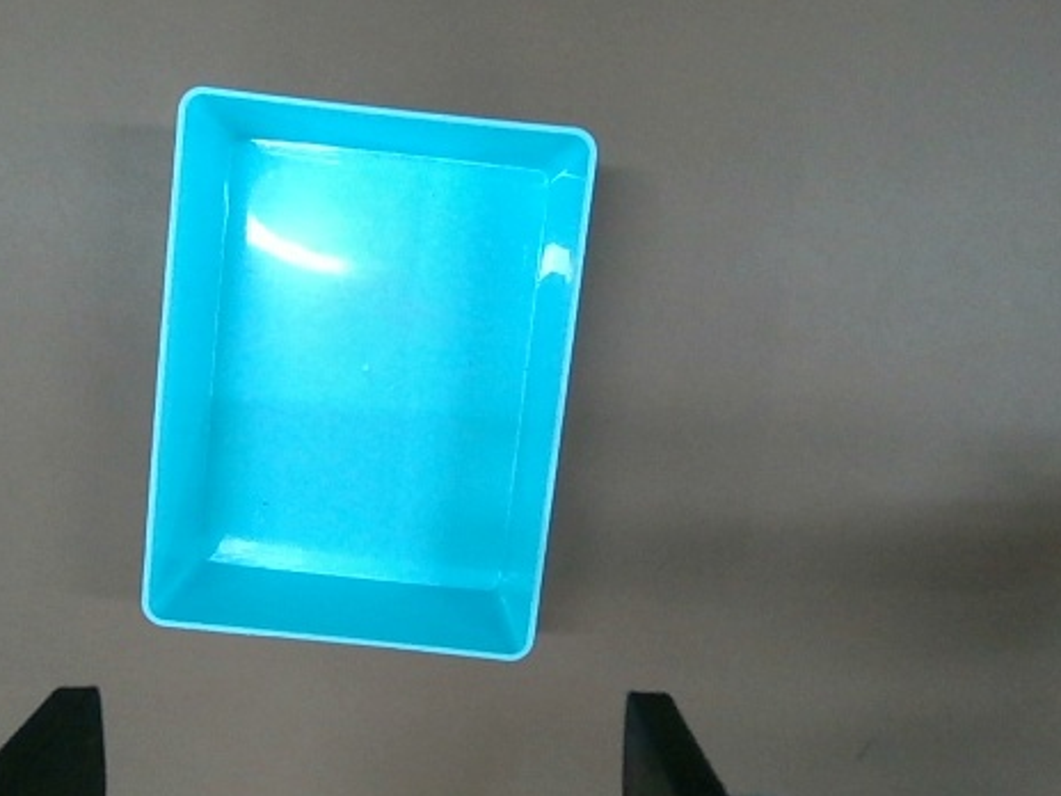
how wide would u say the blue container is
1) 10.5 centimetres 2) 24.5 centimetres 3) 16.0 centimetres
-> 2)
